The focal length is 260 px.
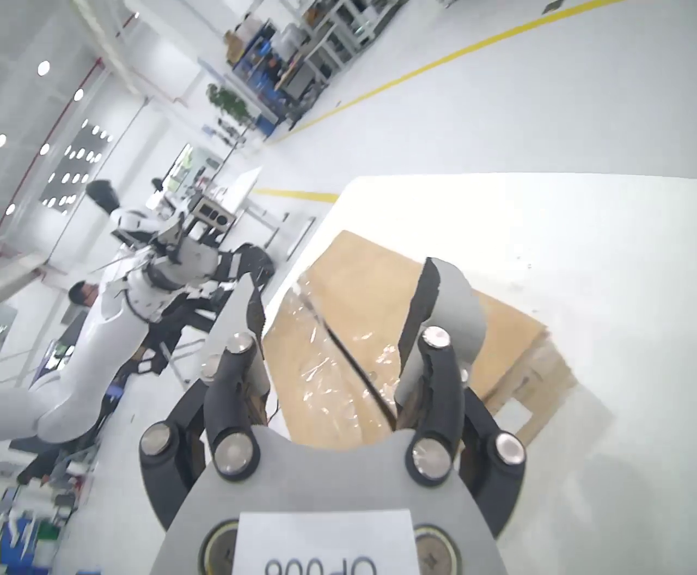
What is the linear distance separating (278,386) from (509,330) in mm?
279

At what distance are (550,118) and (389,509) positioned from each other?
164.1cm

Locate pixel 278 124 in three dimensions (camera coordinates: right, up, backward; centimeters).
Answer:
(-128.1, 312.5, -531.7)

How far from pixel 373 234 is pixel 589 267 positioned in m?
0.42

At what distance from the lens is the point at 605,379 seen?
0.23 metres

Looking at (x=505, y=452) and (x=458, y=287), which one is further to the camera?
(x=458, y=287)

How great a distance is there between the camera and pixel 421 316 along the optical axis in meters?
0.10

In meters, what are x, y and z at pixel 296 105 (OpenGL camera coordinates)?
(-0.763, 2.964, -4.456)

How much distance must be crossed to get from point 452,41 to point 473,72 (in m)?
0.76

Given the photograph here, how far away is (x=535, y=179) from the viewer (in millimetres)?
385

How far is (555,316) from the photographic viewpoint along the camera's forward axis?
290mm

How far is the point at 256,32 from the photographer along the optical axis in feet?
13.49

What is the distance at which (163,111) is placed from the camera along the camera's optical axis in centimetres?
534.1

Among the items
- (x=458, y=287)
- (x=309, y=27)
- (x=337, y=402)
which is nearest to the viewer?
(x=458, y=287)

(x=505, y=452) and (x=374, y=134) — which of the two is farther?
(x=374, y=134)

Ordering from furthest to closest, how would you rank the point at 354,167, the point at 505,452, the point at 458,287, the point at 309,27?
the point at 309,27
the point at 354,167
the point at 458,287
the point at 505,452

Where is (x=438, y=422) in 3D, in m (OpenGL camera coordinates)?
(0.025, -0.038, -0.065)

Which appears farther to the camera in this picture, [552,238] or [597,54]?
[597,54]

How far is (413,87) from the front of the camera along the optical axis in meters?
2.21

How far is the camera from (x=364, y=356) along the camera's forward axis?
0.844 ft

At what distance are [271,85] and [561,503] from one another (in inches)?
228.98

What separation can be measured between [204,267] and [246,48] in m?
5.59

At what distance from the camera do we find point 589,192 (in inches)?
12.54
